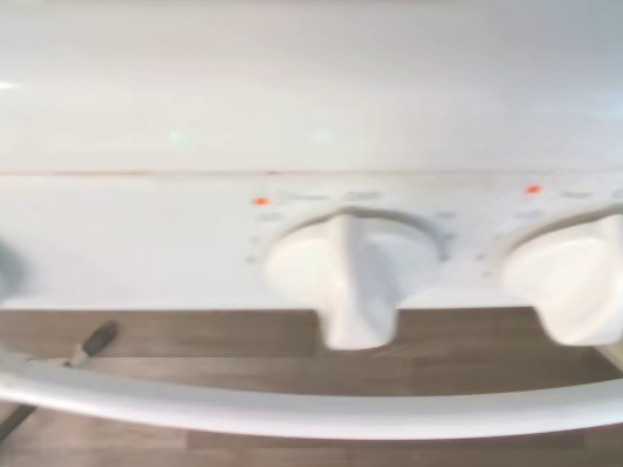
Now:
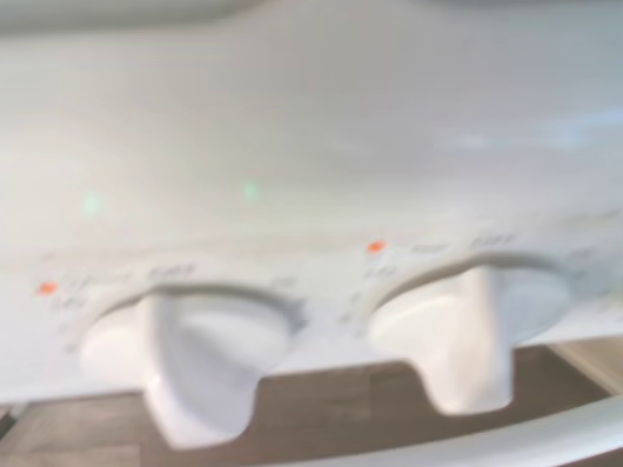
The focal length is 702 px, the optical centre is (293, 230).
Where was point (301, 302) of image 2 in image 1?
[451, 237]
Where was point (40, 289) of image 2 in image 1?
[254, 202]
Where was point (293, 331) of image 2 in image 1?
[439, 262]
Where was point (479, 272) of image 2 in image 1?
[618, 218]
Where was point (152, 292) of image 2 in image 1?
[341, 213]
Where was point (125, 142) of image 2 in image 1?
[364, 81]
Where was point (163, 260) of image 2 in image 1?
[359, 185]
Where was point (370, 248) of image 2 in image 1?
[528, 191]
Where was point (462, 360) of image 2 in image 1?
[589, 296]
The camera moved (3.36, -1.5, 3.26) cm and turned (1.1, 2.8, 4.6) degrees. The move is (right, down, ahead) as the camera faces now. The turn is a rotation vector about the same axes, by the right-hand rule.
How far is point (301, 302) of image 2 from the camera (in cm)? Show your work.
Match in image 1: (451, 237)
Lens distortion: small
With the camera's turn undone = (451, 237) rotated by (-1.1, -2.8, -4.6) degrees = (416, 239)
Disparity in x = 416 - 301 = 115 px
Pixels from centre = 416 - 293 = 123 px
Depth = (focal length · move right - pixels from centre · move ahead) / disparity = (702 · 3.36 - 123 · 3.26) / 115 = (2358.72 - 400.98) / 115 = 1957.74 / 115 = 17.0 cm
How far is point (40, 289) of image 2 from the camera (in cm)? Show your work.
Match in image 1: (254, 202)
Lens distortion: small
With the camera's turn undone = (254, 202) rotated by (-1.1, -2.8, -4.6) degrees = (218, 220)
Disparity in x = 218 - 40 = 178 px
Pixels from centre = 218 - 293 = -75 px
Depth = (focal length · move right - pixels from centre · move ahead) / disparity = (702 · 3.36 - (-75) · 3.26) / 178 = (2358.72 - (-244.5)) / 178 = 2603.22 / 178 = 14.6 cm
